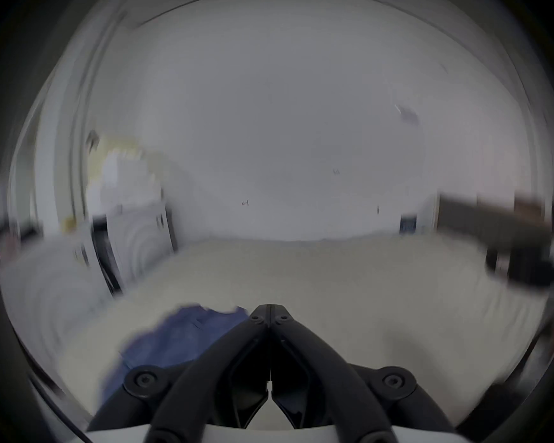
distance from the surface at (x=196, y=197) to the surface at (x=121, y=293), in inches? 34.8
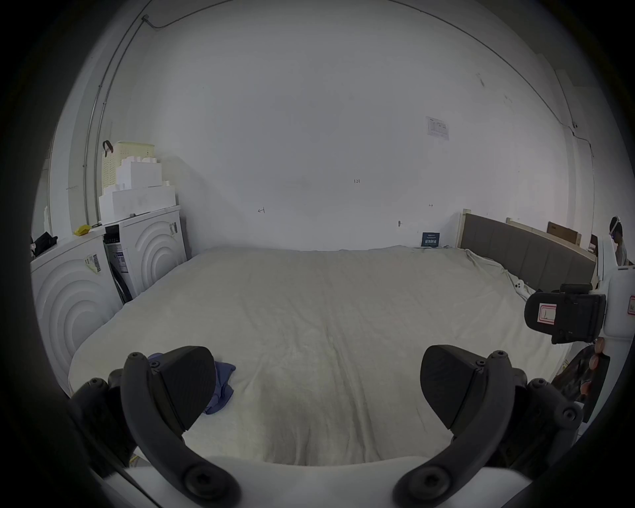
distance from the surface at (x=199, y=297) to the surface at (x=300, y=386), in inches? 20.7
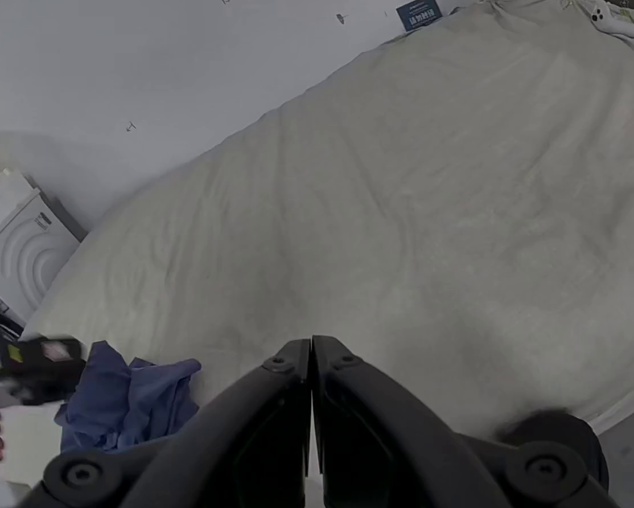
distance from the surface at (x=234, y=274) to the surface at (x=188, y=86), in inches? 40.0
